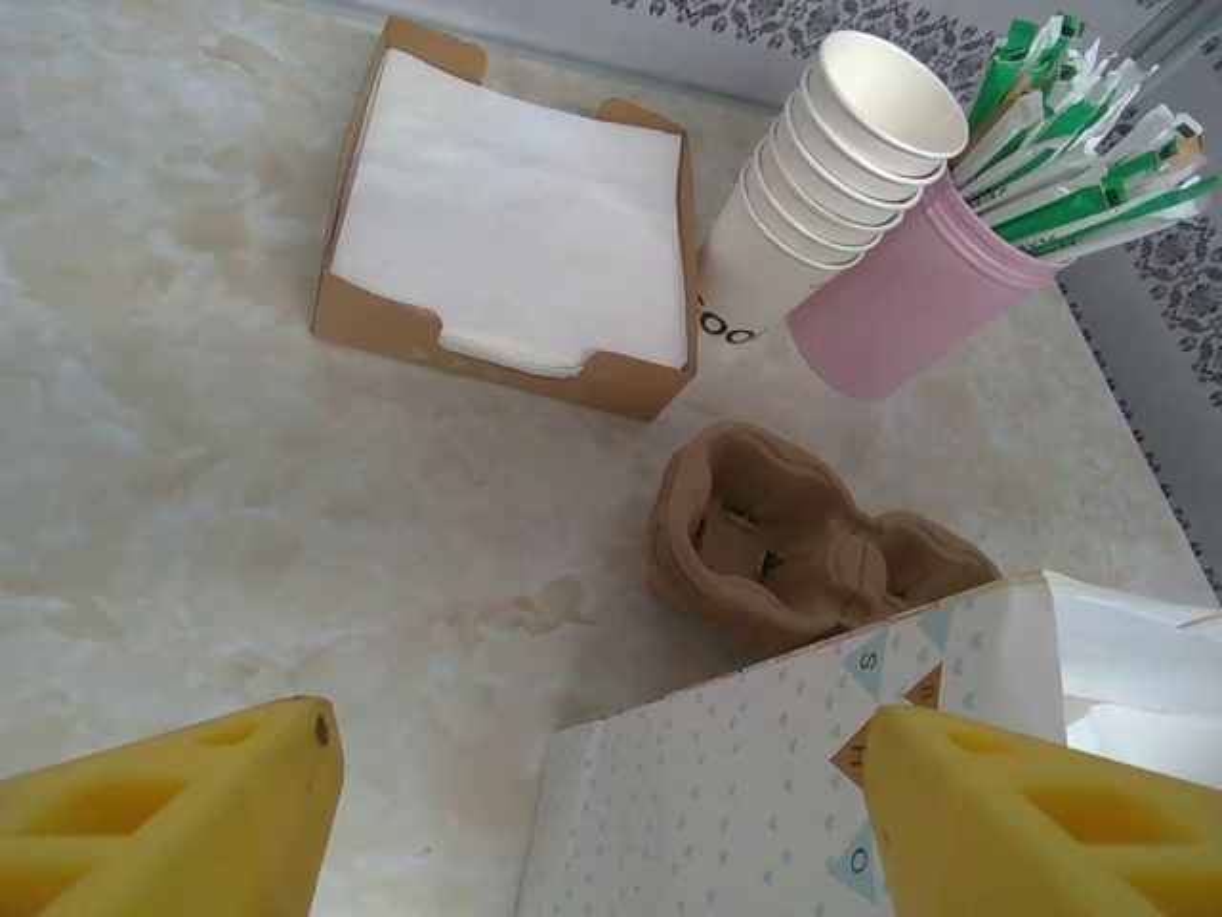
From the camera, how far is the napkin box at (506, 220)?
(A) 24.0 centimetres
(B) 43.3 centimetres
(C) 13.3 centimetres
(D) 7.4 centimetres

B

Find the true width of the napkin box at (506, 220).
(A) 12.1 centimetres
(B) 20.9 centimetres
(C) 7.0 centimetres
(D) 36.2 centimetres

B

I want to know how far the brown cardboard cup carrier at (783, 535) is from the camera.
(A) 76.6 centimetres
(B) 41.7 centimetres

B

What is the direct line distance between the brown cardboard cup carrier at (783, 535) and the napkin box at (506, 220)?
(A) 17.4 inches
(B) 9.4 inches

B

